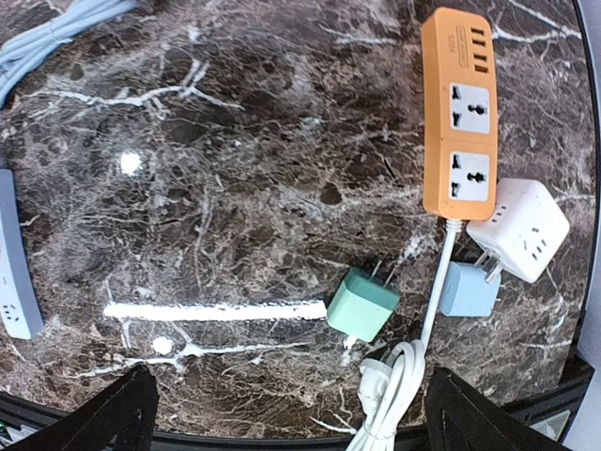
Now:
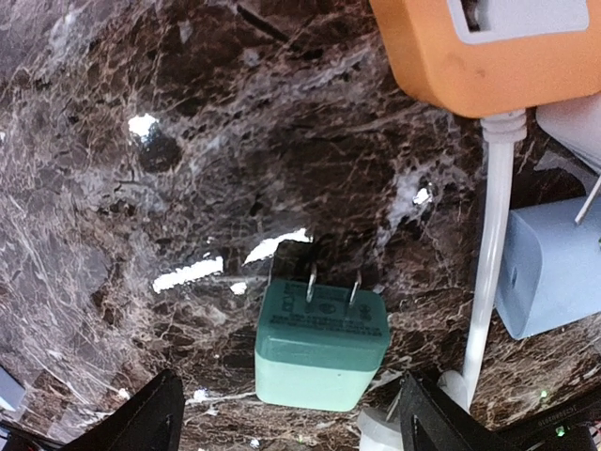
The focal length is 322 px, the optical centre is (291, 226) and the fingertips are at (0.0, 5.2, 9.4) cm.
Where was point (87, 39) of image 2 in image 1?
[321, 135]
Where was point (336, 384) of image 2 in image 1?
[373, 315]
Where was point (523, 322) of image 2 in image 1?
[449, 310]
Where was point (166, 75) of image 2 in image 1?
[349, 170]
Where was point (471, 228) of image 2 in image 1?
[433, 267]
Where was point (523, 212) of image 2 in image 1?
[455, 262]
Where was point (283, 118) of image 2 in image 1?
[383, 203]
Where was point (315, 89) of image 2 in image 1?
[397, 198]
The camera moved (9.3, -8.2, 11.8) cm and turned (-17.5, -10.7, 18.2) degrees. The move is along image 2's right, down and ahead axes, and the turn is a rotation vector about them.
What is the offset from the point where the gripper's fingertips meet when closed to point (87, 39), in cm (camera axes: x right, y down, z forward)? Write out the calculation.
Same point in image 1: (321, 135)
Lens distortion: too large to triangulate
Estimated depth ≈ 7.5 cm
Right of the camera ≈ -6.4 cm
Down from the camera ≈ -5.9 cm
Offset = (right, down, depth) − fingertips = (-6.4, -5.9, 7.5) − (0.0, 5.2, 9.4) = (-6.4, -11.1, -1.9) cm
Between the fingers? no
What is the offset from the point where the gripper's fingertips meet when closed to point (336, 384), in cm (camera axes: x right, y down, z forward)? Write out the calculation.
Same point in image 1: (373, 315)
Lens distortion: large, but it mostly cancels out here
Without the rotation = (373, 315) rotated by (17.5, 10.7, -18.2) degrees = (447, 177)
Disparity in y = 177 − 384 = -207 px
Pixels from centre = 177 − 226 = -49 px
Depth = (focal length × move down − pixels from centre × move ahead) ÷ disparity = (322 × (-8.2) − (-49) × 11.8) ÷ (-207) = (-2640.4 − (-578.2)) ÷ (-207) = -2062.2 ÷ (-207) = 10.0 cm
Right of the camera ≈ 1.5 cm
Down from the camera ≈ 5.4 cm
Offset = (right, down, depth) − fingertips = (1.5, 5.4, 10.0) − (0.0, 5.2, 9.4) = (1.5, 0.2, 0.6) cm
Between the fingers? yes
